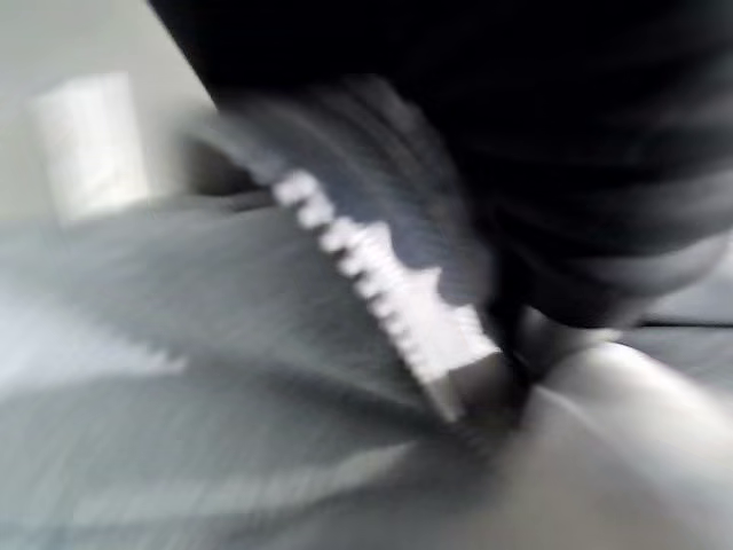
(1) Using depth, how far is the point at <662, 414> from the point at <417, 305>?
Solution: 7.4 cm.
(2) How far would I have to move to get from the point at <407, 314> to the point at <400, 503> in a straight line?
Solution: 4.9 cm.
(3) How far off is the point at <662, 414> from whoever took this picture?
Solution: 9.8 cm.
